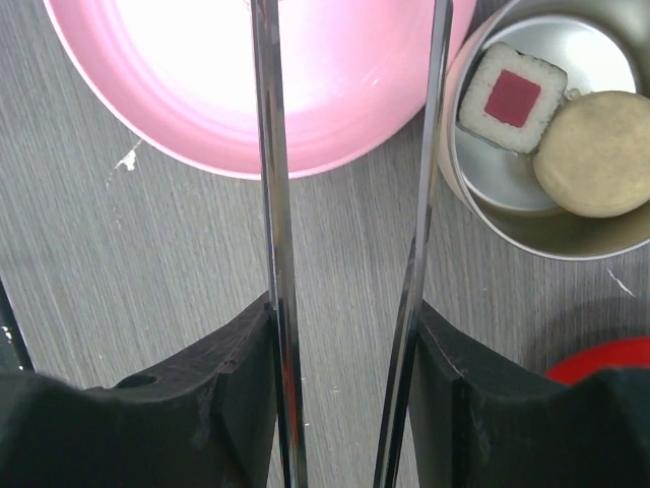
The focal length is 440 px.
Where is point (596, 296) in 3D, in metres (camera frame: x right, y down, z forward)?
(0.163, 0.031, 0.252)

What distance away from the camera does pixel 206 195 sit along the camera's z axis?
25.5 cm

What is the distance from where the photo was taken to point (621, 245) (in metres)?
0.180

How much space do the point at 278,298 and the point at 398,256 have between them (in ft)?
0.449

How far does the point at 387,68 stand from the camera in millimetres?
216

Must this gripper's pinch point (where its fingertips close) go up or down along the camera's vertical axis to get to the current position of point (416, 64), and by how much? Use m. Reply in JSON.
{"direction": "up", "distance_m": 0.106}

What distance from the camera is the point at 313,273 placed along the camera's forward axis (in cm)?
26.3

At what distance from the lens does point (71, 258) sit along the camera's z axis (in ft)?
0.895

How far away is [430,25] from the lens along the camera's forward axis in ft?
0.682

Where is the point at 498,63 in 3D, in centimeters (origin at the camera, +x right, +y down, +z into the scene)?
(7.9, -8.2, 19.6)

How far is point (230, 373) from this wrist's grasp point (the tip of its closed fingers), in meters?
0.073

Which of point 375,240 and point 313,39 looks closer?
point 313,39

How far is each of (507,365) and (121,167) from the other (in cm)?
23.8

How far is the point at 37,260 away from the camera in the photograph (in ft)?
0.902

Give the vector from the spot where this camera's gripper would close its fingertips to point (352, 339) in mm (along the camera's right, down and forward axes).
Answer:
(12, 39, 123)

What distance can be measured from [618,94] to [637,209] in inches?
2.09

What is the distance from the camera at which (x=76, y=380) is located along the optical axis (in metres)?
0.297

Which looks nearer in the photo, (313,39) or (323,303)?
(313,39)

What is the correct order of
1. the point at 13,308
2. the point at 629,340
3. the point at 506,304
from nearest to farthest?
1. the point at 629,340
2. the point at 506,304
3. the point at 13,308

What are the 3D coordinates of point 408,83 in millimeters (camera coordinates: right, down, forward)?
(40, -77, 209)

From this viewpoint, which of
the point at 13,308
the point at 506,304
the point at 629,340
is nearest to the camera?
the point at 629,340

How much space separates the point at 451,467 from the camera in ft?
0.229

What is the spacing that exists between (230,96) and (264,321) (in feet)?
0.522

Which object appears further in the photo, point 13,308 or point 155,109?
point 13,308

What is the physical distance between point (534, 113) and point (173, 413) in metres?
0.203

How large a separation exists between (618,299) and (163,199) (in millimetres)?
275

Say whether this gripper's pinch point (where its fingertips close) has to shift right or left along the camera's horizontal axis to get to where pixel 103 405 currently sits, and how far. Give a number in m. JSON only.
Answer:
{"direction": "left", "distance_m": 0.027}
